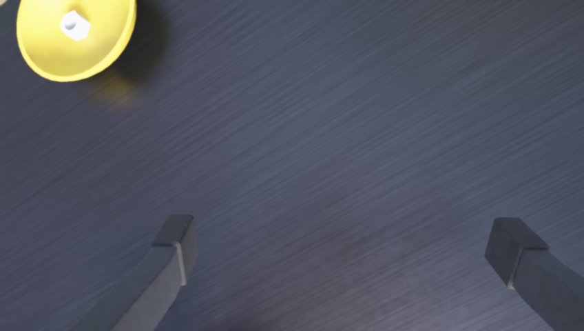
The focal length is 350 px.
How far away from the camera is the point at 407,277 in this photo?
7.46 inches

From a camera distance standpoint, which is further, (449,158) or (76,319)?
(76,319)

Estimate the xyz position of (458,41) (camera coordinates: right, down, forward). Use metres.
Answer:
(0.093, -0.070, 0.196)

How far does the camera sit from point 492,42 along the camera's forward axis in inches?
7.54

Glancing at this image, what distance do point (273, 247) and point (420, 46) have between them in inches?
5.72

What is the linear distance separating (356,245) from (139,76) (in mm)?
185

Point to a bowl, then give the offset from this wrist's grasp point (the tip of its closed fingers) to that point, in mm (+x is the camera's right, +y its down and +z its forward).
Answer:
(66, 50), offset (-182, -108, 137)

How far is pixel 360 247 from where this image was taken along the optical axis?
0.197 metres

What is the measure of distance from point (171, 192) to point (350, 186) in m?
0.116

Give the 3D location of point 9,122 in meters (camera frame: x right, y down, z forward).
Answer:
(-0.217, -0.033, 0.268)

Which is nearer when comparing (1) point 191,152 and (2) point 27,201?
(1) point 191,152

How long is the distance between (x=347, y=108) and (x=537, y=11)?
112 millimetres

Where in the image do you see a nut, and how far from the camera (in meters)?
[71, 24], 0.254 meters

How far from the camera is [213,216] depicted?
0.220 m

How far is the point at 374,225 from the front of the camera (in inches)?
7.73

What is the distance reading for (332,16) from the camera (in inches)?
8.45

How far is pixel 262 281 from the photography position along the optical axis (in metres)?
0.208

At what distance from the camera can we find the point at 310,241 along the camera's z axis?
20.4 centimetres

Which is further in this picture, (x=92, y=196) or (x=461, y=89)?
(x=92, y=196)
